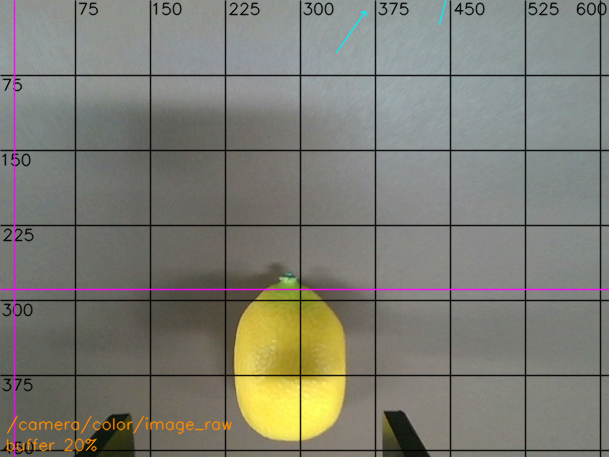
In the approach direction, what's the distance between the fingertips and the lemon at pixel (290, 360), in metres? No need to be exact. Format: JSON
{"result_m": 0.04}

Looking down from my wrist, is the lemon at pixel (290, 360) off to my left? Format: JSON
{"result": false}

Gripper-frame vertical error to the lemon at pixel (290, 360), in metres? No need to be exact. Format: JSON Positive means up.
{"up_m": 0.01}

